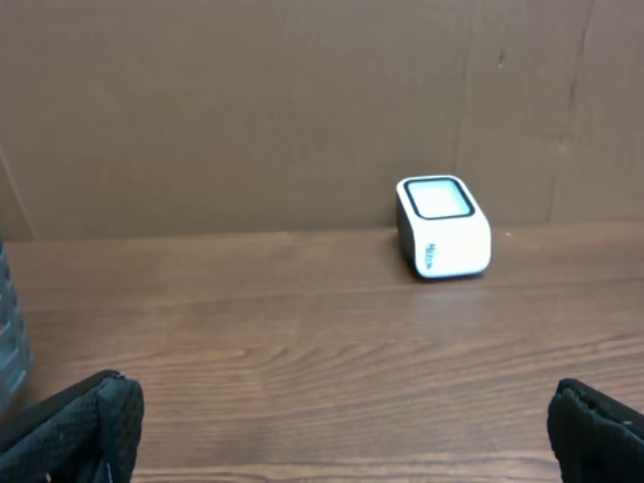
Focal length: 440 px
Q: Is it the case that the spot at <480, 370> lies farther from the camera than the spot at <454, 101>? Return JSON.
A: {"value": false}
Q: Which is closer to the camera if you compare the spot at <27, 319> and the spot at <50, 424>? Return JSON.
A: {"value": "spot at <50, 424>"}
Q: Find out if the spot at <290, 121> is farther than 300 millimeters from the camera
Return JSON.
A: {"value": true}
Q: From the camera's point of view, how much farther is the spot at <518, 145> than the spot at <242, 333>? (in millimetres) Return JSON.
A: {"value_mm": 144}
Q: Measure the spot at <480, 370> to the spot at <518, 145>, straight line. (in millimetres) Return JSON.
A: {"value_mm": 348}
